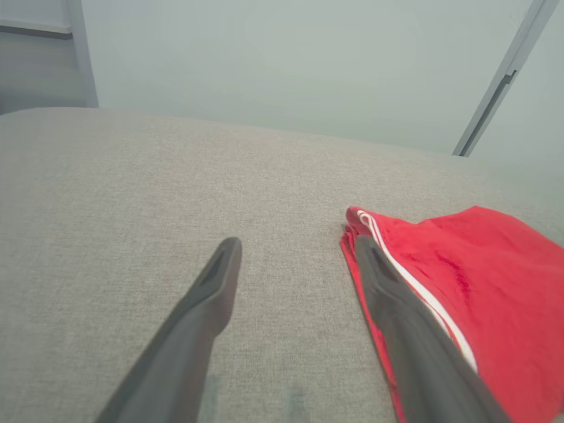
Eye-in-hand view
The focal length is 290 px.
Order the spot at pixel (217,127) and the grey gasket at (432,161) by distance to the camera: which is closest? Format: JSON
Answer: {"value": null}
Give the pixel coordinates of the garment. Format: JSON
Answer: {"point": [491, 299]}
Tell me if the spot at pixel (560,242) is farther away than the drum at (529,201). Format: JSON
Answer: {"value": null}
